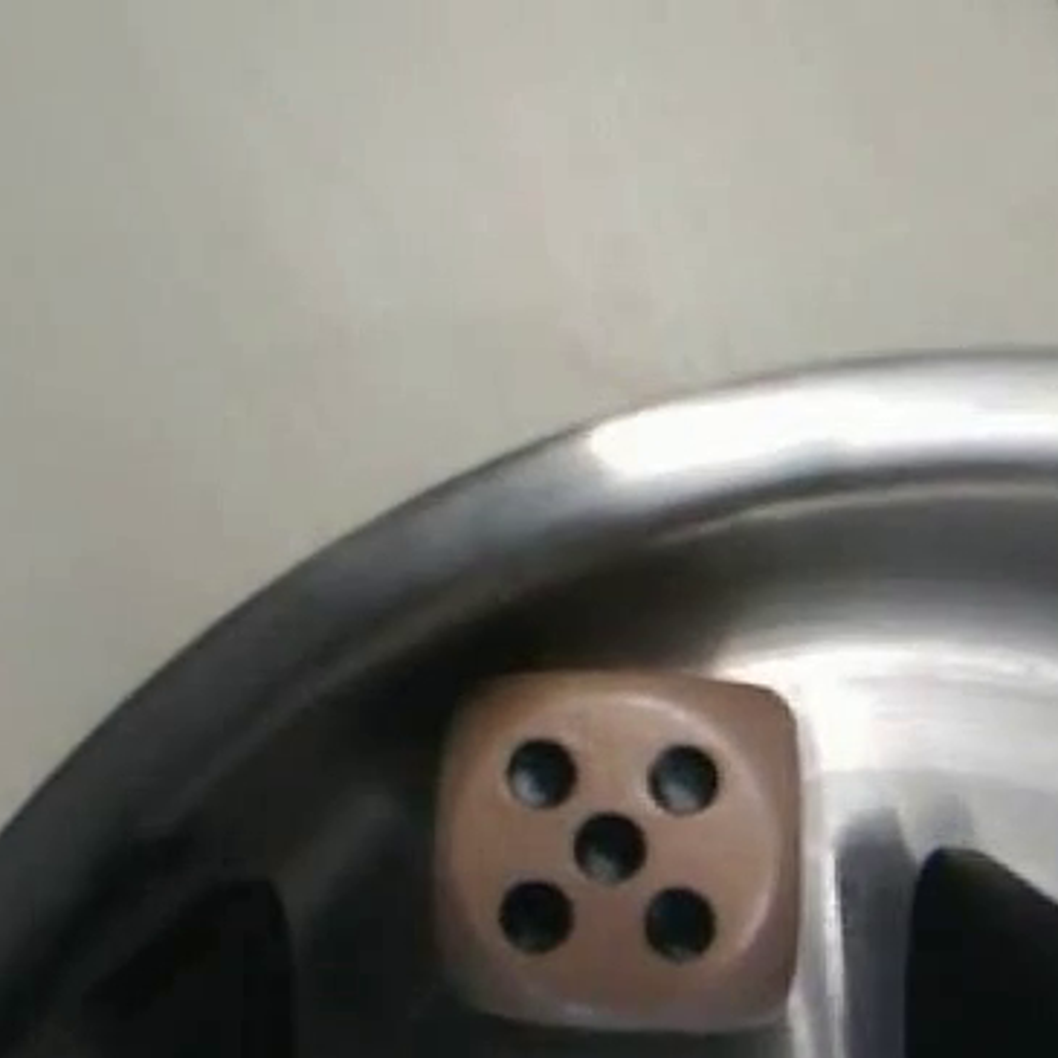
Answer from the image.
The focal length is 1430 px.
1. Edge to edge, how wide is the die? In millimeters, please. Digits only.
30
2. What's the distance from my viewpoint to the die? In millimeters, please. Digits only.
116
